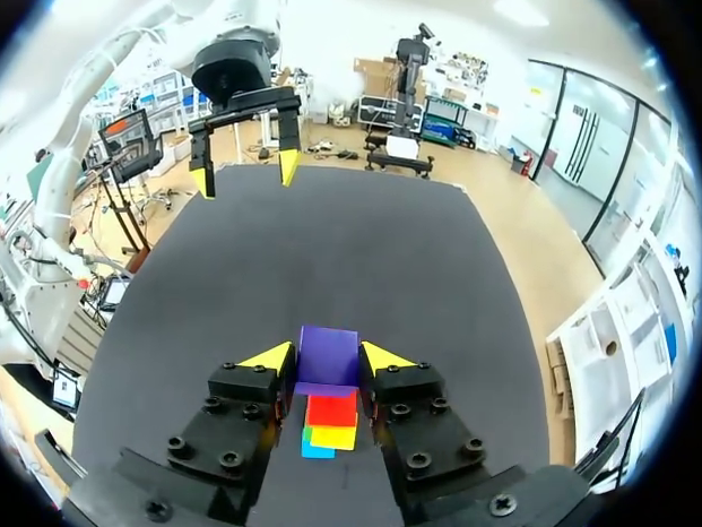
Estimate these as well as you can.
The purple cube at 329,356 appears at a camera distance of 106 millimeters.
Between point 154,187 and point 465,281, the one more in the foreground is point 465,281.
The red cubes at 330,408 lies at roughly 148 millimeters from the camera.
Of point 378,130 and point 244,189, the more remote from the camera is point 378,130.
